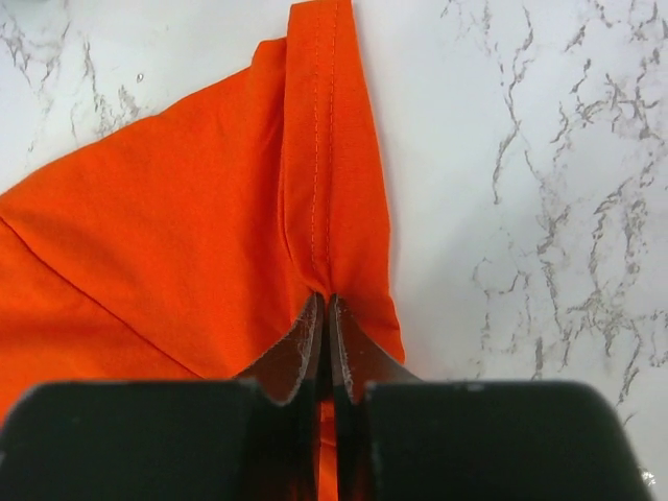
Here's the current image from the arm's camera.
<question>how far away is point [126, 28] from the camera in this shot
Round it. Reply in plain English.</question>
<answer>It's roughly 18 centimeters from the lens.</answer>
<question>Range to point [354, 92]? Round it. Reply in plain English.</question>
<answer>Somewhere near 15 centimeters.</answer>
<question>How far off is point [444, 324] from whoever took this picture? Round it. Reply in plain English.</question>
<answer>About 15 centimeters from the camera.</answer>
<question>When you look at this picture and think about how far things are from the camera, which would you say is nearer, point [198, 24] or point [480, 341]? Reply in plain English.</question>
<answer>I'd say point [480, 341].</answer>
<question>Can you tell how far point [648, 355] is from the camera? Round it. Reply in plain English.</question>
<answer>Somewhere near 13 centimeters.</answer>
<question>From where this photo was taken, how far away is point [241, 236]? Round it. Reply in plain English.</question>
<answer>That's 15 centimeters.</answer>
